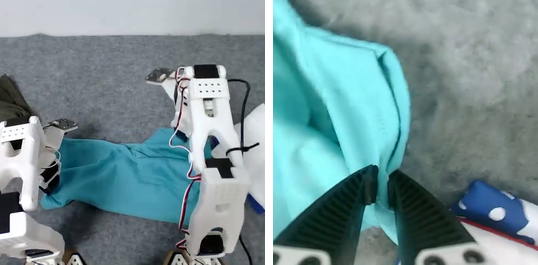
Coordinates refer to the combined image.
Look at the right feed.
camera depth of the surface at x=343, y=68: 0.135 metres
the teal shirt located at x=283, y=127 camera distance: 0.153 metres
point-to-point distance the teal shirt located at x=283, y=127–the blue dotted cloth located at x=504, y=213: 0.154 metres
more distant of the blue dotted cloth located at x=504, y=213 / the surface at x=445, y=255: the blue dotted cloth located at x=504, y=213
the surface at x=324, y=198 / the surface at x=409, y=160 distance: 0.089 metres
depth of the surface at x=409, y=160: 0.181 metres
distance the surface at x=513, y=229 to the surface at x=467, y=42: 0.127 metres
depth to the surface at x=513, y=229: 0.172 metres
